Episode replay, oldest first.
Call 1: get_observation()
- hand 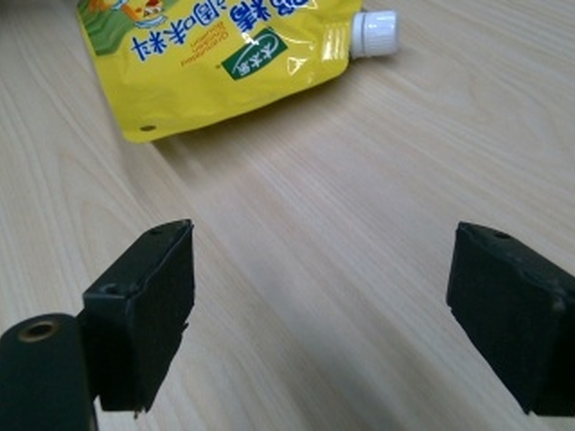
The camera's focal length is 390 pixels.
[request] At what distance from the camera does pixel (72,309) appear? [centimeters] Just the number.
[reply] 15
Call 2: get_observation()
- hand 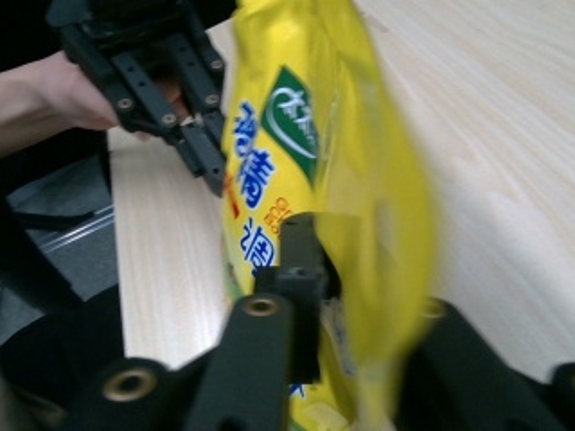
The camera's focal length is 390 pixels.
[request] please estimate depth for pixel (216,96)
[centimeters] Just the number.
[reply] 21
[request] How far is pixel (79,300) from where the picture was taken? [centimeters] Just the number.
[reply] 57
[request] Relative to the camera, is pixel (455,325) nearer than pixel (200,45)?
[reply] Yes
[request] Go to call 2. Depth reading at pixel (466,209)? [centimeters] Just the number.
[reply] 24
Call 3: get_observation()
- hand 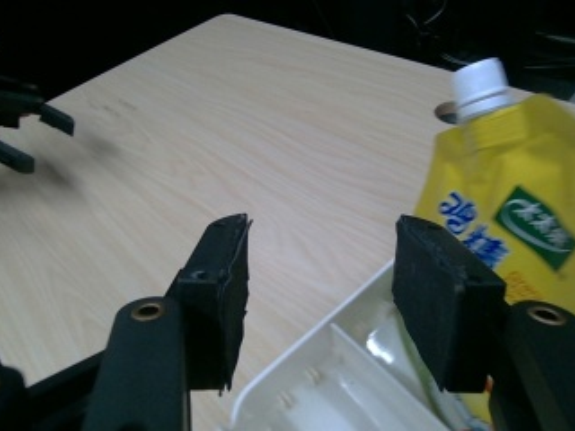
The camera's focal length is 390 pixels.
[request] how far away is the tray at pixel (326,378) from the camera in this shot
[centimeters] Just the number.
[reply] 28
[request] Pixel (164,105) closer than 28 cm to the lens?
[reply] No
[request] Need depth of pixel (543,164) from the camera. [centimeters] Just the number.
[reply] 15
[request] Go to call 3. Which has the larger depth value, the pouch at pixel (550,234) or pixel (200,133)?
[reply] pixel (200,133)
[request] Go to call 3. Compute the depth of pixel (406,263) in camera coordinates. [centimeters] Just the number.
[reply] 9
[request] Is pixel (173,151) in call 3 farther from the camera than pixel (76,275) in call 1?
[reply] Yes
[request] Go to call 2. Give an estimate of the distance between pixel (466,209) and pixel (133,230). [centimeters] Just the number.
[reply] 24
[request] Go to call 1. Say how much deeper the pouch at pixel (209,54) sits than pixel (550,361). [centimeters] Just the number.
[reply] 14
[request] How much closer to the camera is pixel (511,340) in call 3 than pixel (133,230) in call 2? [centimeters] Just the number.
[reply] 24
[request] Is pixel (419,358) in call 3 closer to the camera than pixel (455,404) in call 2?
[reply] No
